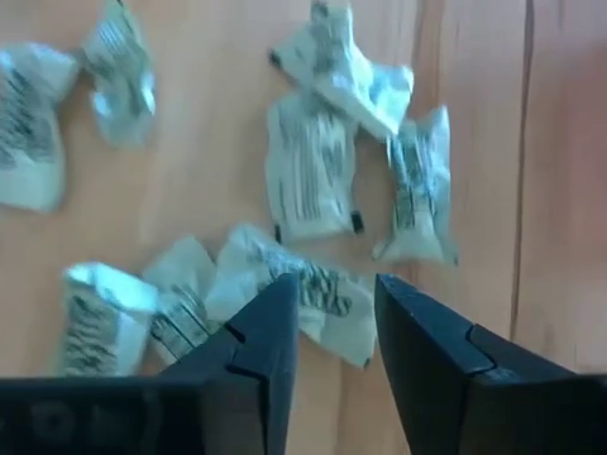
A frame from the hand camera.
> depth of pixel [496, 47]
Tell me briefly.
About 156 millimetres.
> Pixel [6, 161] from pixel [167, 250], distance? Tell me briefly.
About 59 millimetres, straight-line.
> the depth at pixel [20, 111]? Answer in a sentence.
The depth is 134 millimetres.
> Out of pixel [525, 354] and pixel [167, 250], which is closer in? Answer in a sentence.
Pixel [525, 354] is closer to the camera.
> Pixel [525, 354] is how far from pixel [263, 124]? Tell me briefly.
Looks like 111 millimetres.
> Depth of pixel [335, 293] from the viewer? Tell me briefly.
About 133 millimetres.
